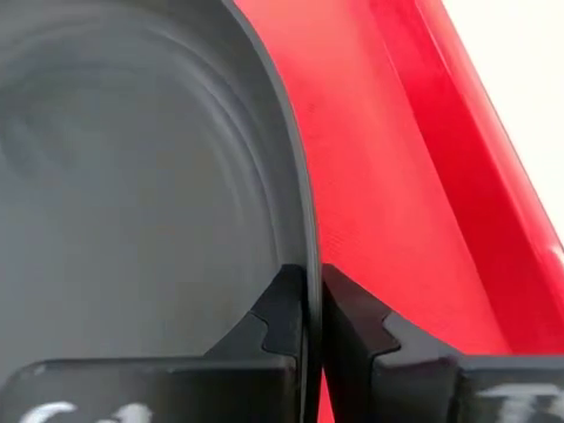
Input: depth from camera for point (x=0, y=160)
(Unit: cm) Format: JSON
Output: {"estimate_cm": 17}
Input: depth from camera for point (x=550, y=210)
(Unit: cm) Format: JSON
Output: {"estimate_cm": 14}
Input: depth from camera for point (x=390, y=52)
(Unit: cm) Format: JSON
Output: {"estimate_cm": 16}
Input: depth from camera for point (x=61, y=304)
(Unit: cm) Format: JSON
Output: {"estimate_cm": 15}
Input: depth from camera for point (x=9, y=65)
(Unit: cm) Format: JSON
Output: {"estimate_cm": 17}
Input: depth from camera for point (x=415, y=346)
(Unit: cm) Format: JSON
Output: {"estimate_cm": 6}
